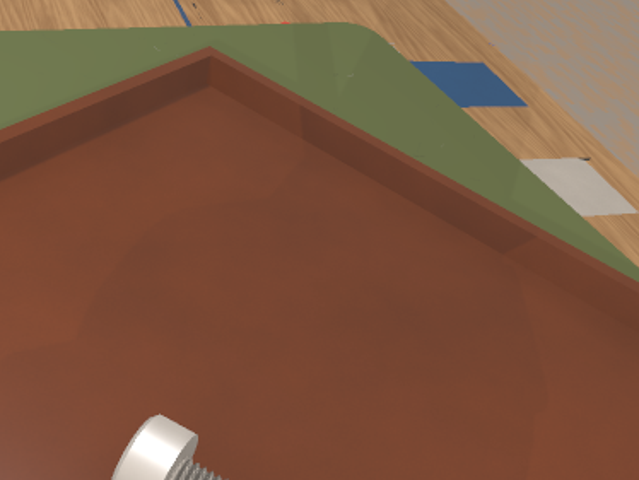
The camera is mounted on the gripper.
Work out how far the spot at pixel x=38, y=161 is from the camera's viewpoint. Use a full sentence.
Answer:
Looking through the camera, the spot at pixel x=38, y=161 is about 25.6 cm away.
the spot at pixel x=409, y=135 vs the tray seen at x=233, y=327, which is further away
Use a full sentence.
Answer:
Comparing the spot at pixel x=409, y=135 with the tray seen at x=233, y=327, the object at greater depth is the spot at pixel x=409, y=135.
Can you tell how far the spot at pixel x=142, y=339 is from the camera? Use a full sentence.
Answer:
The image puts the spot at pixel x=142, y=339 at a depth of 20.6 cm.
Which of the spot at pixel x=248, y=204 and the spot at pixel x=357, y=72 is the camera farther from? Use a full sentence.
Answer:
Comparing the spot at pixel x=357, y=72 and the spot at pixel x=248, y=204, the more distant object is the spot at pixel x=357, y=72.
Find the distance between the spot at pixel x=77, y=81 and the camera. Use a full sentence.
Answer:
The depth at the spot at pixel x=77, y=81 is 30.9 cm.
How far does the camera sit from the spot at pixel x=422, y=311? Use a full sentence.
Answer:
The camera's distance to the spot at pixel x=422, y=311 comes out to 25.0 cm.
